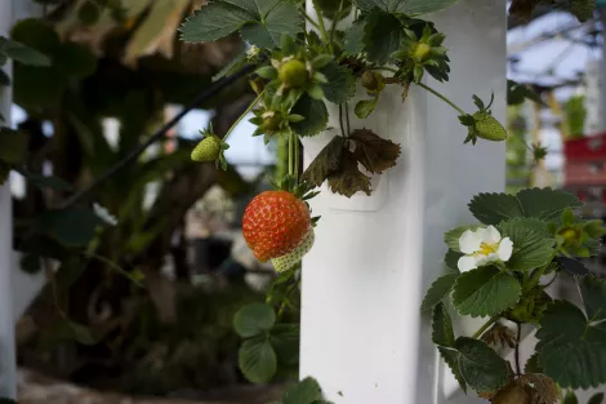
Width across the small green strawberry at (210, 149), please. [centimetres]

about 1.7 centimetres

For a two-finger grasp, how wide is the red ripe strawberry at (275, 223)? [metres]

about 0.035 metres

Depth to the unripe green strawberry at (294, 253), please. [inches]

about 18.1 inches

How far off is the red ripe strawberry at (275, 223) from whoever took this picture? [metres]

about 0.432 metres

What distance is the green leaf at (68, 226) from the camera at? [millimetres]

about 806 millimetres

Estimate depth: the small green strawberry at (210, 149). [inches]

about 17.0 inches

